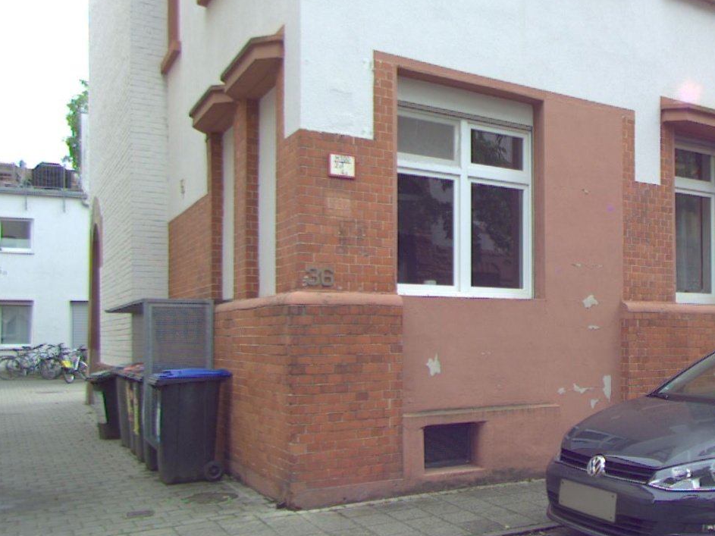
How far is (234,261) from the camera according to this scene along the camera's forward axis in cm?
794

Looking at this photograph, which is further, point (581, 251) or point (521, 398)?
point (581, 251)

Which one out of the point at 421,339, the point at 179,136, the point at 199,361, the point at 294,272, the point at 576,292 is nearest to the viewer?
the point at 294,272

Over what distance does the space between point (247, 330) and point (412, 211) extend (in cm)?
593

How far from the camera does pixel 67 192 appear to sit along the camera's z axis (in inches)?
1251

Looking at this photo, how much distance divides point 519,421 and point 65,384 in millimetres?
16535

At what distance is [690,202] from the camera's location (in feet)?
29.8

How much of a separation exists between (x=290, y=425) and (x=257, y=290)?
1314 mm

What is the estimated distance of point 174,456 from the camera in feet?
24.9

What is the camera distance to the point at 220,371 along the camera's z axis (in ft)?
25.5

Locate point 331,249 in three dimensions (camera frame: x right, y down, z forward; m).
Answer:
(-0.20, -0.14, 6.49)

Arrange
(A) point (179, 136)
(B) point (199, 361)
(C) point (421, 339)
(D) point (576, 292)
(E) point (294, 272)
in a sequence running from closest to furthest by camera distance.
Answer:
(E) point (294, 272), (C) point (421, 339), (D) point (576, 292), (B) point (199, 361), (A) point (179, 136)

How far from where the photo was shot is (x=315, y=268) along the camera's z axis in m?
6.41

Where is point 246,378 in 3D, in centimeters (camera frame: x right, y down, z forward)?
(-99, 98, 708)

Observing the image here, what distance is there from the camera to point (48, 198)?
31581 millimetres

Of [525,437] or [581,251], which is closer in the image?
[525,437]

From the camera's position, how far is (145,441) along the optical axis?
828cm

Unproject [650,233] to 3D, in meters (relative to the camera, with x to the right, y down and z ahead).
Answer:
(3.24, -0.40, 7.96)

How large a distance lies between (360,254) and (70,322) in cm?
2737

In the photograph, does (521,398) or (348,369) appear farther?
(521,398)

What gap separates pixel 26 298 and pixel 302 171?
27.7 metres

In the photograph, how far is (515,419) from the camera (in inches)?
275

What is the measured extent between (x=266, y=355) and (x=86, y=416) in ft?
24.0
